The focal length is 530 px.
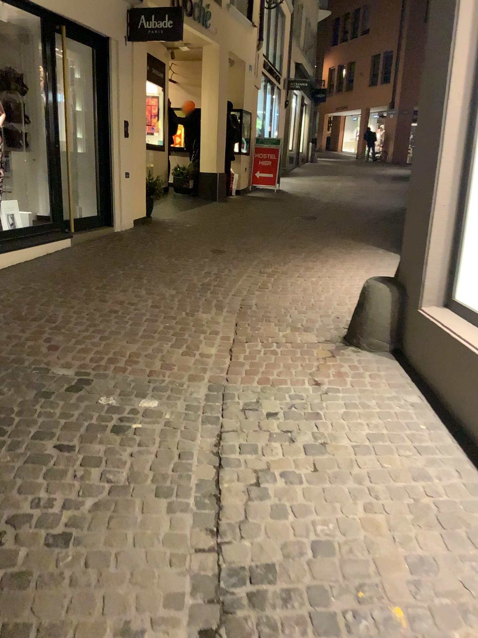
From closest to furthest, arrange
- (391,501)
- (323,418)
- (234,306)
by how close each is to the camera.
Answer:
(391,501), (323,418), (234,306)

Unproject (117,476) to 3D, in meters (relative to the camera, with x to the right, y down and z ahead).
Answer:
(-0.50, 0.67, 2.17)

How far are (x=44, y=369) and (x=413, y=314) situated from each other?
2238 millimetres

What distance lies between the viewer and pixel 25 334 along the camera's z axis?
11.5 ft

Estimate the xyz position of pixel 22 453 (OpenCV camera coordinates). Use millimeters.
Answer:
(-920, 604, 2254)

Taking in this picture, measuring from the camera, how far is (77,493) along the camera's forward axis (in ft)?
6.71

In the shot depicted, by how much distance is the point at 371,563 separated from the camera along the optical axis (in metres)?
1.78

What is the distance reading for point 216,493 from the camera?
6.98 feet

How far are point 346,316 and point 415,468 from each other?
79.6 inches

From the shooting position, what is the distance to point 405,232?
3430 millimetres

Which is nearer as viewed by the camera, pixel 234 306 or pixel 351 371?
pixel 351 371

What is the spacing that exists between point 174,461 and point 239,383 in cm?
83

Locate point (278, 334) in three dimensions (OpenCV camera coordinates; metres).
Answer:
(0.29, 0.16, 3.80)

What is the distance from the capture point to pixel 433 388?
9.64 ft

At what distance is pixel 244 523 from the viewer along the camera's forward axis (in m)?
1.97

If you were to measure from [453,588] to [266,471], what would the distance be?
2.75ft

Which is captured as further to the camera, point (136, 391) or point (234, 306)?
point (234, 306)

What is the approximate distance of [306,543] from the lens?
6.15 ft

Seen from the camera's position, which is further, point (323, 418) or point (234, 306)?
point (234, 306)

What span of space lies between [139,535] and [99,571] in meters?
0.20

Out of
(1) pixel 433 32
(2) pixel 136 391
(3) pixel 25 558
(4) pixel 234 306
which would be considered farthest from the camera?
(4) pixel 234 306

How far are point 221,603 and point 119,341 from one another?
7.10 ft

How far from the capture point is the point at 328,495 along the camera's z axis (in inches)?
83.5
